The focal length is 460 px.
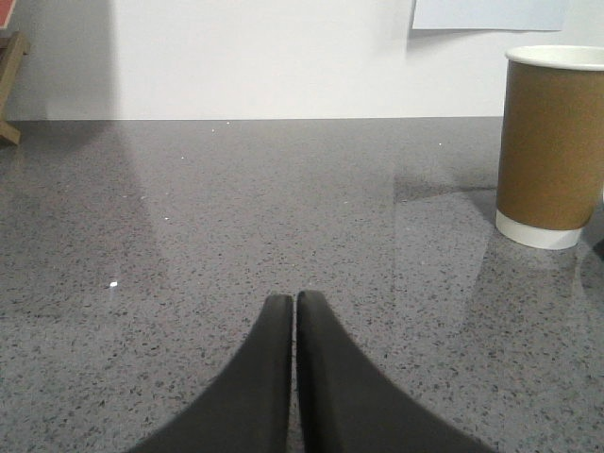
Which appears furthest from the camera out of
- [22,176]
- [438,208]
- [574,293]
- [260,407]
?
[22,176]

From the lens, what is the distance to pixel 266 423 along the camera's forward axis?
2.57 inches

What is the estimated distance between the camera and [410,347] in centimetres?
24.6

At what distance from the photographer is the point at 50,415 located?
0.206 metres

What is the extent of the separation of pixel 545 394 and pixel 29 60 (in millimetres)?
685

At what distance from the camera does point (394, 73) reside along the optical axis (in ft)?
2.069

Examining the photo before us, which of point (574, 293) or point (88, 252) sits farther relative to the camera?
point (88, 252)

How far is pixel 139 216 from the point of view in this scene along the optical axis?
1.265 ft

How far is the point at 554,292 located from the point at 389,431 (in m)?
0.272

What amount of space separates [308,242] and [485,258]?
0.124 m

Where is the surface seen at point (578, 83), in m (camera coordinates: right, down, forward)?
(0.172, -0.073, 0.283)

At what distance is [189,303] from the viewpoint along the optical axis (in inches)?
10.95

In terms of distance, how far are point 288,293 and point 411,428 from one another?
0.227m

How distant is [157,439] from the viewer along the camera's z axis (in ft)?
0.203

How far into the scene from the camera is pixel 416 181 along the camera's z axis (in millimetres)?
454

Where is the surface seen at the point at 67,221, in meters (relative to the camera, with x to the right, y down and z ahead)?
(-0.179, 0.013, 0.376)

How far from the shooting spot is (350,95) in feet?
2.122

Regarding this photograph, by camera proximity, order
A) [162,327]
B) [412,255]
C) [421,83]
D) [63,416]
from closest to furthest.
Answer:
[63,416] < [162,327] < [412,255] < [421,83]

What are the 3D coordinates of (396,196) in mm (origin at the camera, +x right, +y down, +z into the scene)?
(95, -8, 423)

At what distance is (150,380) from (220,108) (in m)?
0.490

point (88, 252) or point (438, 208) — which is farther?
point (438, 208)

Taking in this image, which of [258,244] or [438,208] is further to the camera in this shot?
[438,208]

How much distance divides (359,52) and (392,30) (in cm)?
4.8
